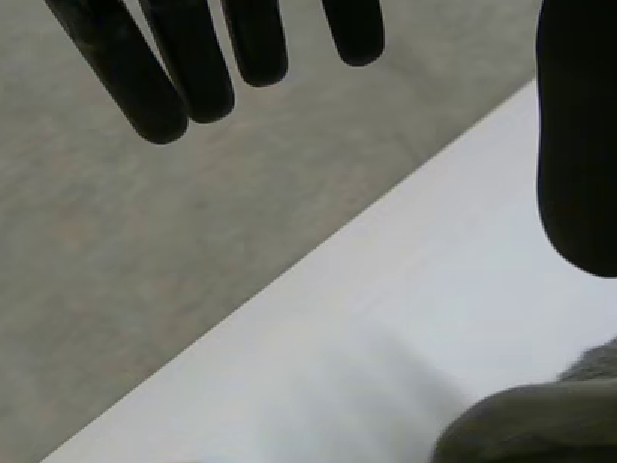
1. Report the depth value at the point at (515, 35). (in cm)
around 56.7 cm
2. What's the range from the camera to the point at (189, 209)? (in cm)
around 52.8 cm
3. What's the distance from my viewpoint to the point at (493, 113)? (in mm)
around 573 mm
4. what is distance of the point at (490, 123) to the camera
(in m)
around 0.554 m
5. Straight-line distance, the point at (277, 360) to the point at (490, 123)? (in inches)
around 12.2 in
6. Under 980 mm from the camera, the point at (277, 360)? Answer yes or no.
yes
